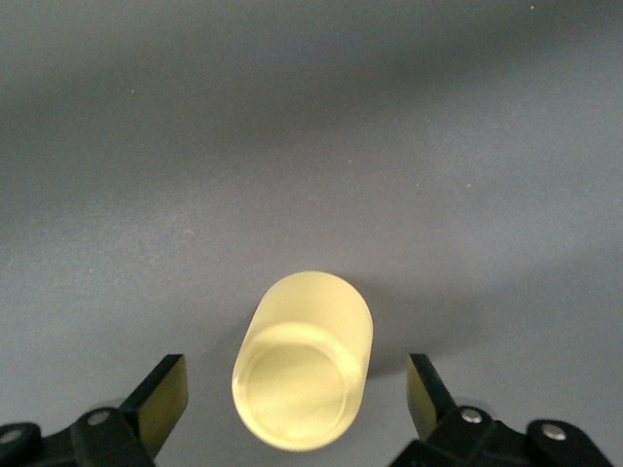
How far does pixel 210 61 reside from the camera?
9.21 inches

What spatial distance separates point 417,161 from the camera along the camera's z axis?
230 millimetres

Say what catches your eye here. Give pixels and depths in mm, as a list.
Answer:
- yellow cup [304, 374]: 156 mm

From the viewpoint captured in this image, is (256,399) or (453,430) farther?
(256,399)

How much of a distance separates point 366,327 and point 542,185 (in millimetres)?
140

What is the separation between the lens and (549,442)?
0.092 meters

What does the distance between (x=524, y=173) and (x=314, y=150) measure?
0.420 ft

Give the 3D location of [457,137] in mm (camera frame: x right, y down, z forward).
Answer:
(87, -59, 228)

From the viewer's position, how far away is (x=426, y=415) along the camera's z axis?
0.394ft

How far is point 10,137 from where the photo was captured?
0.244 meters

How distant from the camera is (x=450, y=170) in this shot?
0.752ft

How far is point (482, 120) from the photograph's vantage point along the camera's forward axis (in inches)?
8.93

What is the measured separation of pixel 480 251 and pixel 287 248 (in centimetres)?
11.9

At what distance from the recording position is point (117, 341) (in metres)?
0.247

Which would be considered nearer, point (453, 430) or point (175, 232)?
point (453, 430)

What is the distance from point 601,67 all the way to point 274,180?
20.6 cm

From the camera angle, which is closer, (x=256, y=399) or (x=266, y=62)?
(x=256, y=399)

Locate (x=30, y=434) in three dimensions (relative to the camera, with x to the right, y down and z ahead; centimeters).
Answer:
(-7.6, 5.4, 10.0)
